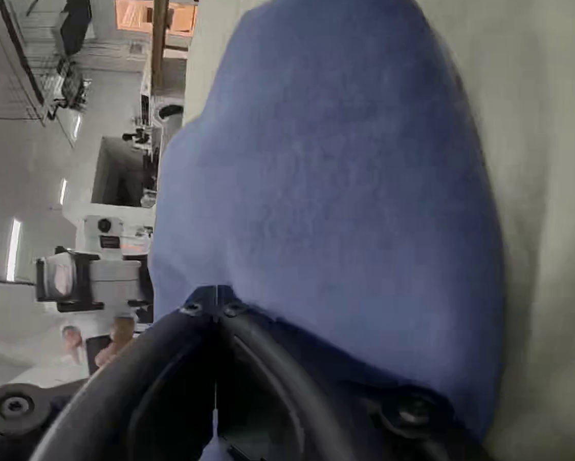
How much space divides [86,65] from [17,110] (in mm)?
2632

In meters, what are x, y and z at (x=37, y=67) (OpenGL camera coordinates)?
(-6.280, 3.922, -4.571)

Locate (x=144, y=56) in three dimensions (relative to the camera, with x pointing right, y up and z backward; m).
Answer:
(-3.688, 4.580, -6.041)

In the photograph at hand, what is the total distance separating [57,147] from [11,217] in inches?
95.41

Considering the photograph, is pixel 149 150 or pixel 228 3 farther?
pixel 149 150

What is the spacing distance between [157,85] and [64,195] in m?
5.646

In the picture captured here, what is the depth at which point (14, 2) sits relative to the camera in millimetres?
3023

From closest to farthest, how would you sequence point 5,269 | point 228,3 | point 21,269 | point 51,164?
point 228,3
point 5,269
point 21,269
point 51,164

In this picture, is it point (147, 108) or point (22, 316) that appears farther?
point (22, 316)

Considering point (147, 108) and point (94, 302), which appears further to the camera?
point (147, 108)

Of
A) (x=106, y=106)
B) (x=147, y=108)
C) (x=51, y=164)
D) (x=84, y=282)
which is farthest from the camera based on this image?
(x=106, y=106)

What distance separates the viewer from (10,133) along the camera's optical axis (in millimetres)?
4045

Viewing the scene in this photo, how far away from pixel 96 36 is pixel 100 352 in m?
8.915

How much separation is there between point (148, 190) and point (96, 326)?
7.245 m

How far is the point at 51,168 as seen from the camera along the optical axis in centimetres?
552.9

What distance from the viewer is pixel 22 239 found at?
15.032 ft

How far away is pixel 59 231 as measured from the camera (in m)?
5.868

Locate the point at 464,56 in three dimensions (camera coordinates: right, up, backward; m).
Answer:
(0.042, 0.034, -0.050)

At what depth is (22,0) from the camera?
3228mm

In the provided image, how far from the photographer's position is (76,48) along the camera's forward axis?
15.268ft

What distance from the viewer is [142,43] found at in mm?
5978

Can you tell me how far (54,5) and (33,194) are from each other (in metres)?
5.049

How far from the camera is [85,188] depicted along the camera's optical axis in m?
5.968
